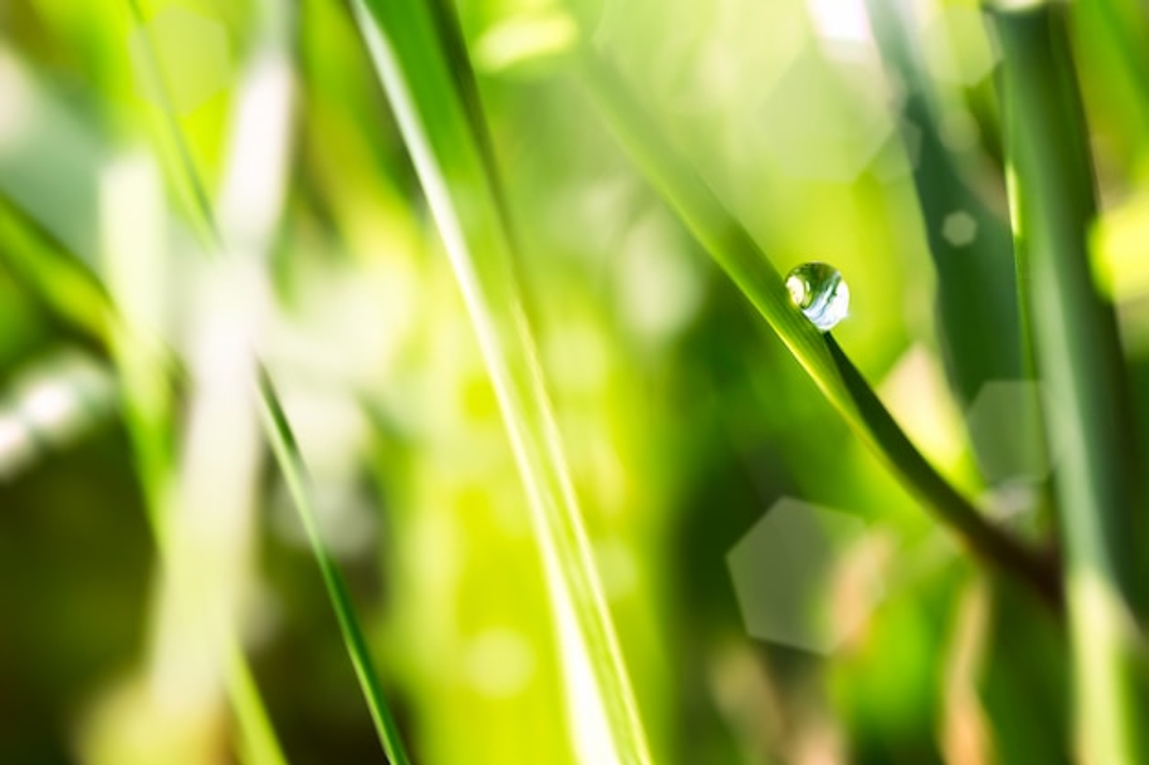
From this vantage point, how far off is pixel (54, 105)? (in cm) 11.3 cm.
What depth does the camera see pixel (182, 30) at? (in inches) 4.5 in.
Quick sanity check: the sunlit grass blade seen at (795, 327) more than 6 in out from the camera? No.
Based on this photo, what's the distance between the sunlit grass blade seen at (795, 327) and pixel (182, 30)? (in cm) 5.0 cm.
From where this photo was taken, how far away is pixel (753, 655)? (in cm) 11.2 cm.
